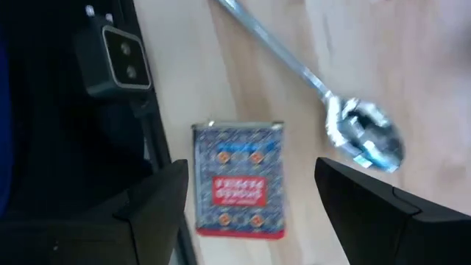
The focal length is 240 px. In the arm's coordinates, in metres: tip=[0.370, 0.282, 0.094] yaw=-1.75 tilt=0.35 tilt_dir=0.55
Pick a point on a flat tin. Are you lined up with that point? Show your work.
Flat tin: at (239, 180)
Where the gripper would land: (268, 151)
Error right in the image ≈ -0.019 m
Error up in the image ≈ -0.021 m
Image right, in the arm's axes = (cos(yaw), sin(yaw)) = (cos(-1.75), sin(-1.75)) = (-0.178, -0.984)
Image up, in the arm's axes = (-sin(yaw), cos(yaw)) = (0.984, -0.178)
Move = error right * image right + error up * image up = -0.019 * (-0.178, -0.984) + (-0.021) * (0.984, -0.178) = (-0.017, 0.022) m
Goal = tip + move = (0.370, 0.282) + (-0.017, 0.022) = (0.353, 0.304) m
Distance to move = sqrt((-0.017)^2 + 0.022^2) = 0.028 m
Lined up (within 0.02 m)? 0.028 >= 0.02, so no
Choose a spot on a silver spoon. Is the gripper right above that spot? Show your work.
Silver spoon: at (361, 140)
Where the gripper would land: (268, 151)
Error right in the image ≈ 0.065 m
Error up in the image ≈ 0.007 m
Image right, in the arm's axes = (cos(yaw), sin(yaw)) = (cos(-1.75), sin(-1.75)) = (-0.178, -0.984)
Image up, in the arm's axes = (-sin(yaw), cos(yaw)) = (0.984, -0.178)
Move = error right * image right + error up * image up = 0.065 * (-0.178, -0.984) + 0.007 * (0.984, -0.178) = (-0.005, -0.065) m
Goal = tip + move = (0.370, 0.282) + (-0.005, -0.065) = (0.365, 0.217) m
Distance to move = sqrt((-0.005)^2 + (-0.065)^2) = 0.065 m
Lined up (within 0.02 m)? 0.065 >= 0.02, so no
